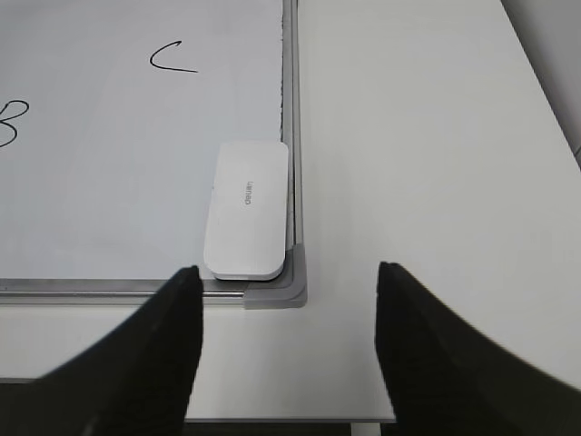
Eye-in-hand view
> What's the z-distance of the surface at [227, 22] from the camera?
Around 57.0 centimeters.
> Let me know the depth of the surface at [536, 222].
I'd say 38.8 centimeters.
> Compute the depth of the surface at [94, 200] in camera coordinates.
About 39.3 centimeters.
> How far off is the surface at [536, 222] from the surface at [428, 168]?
It comes to 10.3 centimeters.
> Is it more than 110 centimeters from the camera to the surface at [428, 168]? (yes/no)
No
